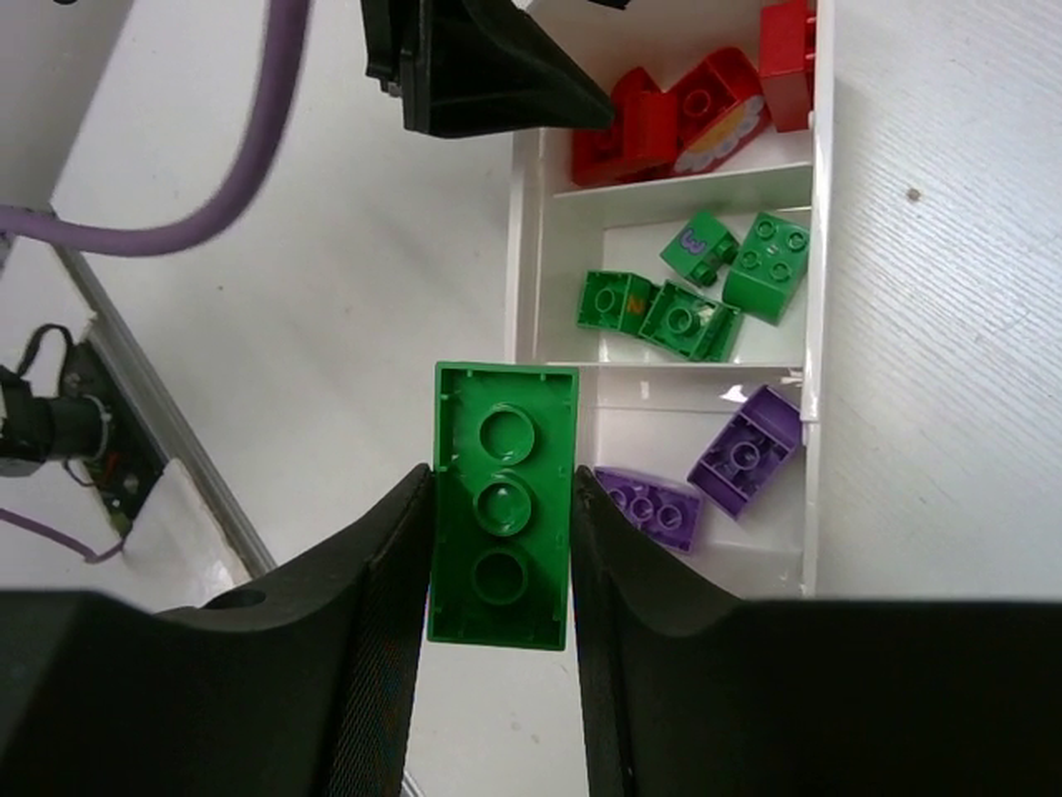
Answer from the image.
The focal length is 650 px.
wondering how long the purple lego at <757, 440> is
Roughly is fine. Around 6 cm
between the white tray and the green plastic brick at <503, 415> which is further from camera The white tray
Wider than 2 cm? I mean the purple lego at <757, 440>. Yes
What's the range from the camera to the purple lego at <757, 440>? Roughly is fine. Around 31 cm
